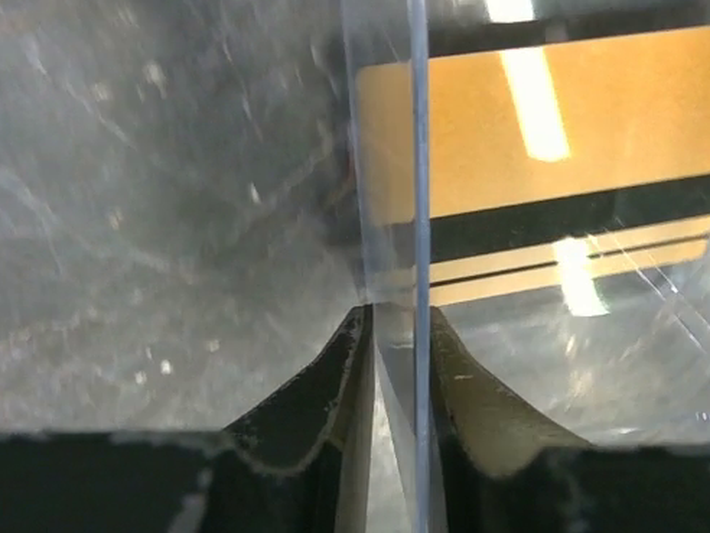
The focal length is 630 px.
Question: Identify the one closer to the camera: the spot at pixel (386, 345) or the spot at pixel (276, 61).
Answer: The spot at pixel (276, 61)

Question: camera to the spot at pixel (603, 418) distance pls
In cm, please.
Answer: 21.5 cm

Question: How far does the spot at pixel (52, 78) lie from the point of view of this shot? In cm, please.
Answer: 12.1 cm

Question: What distance is there between the spot at pixel (117, 169) and the spot at pixel (276, 61)? In cm, please.
Answer: 4.0 cm

